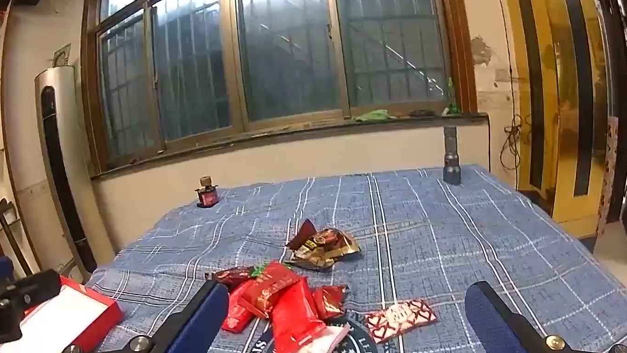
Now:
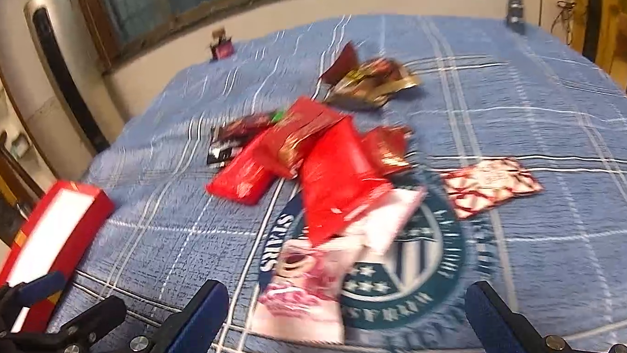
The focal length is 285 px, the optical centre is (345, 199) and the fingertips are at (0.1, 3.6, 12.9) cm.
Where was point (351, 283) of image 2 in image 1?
out of view
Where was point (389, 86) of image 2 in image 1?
[335, 251]
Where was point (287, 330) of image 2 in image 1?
out of view
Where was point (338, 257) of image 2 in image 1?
out of view
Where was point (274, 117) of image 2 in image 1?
[253, 272]
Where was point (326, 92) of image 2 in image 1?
[290, 255]
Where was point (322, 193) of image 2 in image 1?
[284, 328]
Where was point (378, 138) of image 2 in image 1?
[324, 293]
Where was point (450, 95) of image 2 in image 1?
[380, 256]
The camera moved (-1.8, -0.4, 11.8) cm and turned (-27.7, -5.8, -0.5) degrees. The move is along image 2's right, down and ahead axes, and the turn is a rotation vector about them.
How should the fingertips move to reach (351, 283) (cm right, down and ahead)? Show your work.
In image 1: out of view, so can't triangulate
Depth ≈ 16.4 cm
Right of the camera ≈ 0.4 cm
Down from the camera ≈ 5.0 cm
Offset = (right, down, depth) − fingertips = (0.4, 5.0, 16.4) − (0.1, 3.6, 12.9) = (0.3, 1.4, 3.5) cm
Between the fingers? no
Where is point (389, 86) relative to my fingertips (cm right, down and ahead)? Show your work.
In image 1: (335, 251)
Lens distortion: too large to triangulate
Depth ≈ 28.1 cm
Right of the camera ≈ 4.6 cm
Down from the camera ≈ -11.9 cm
Offset = (right, down, depth) − fingertips = (4.6, -11.9, 28.1) − (0.1, 3.6, 12.9) = (4.5, -15.5, 15.2) cm
Between the fingers? no
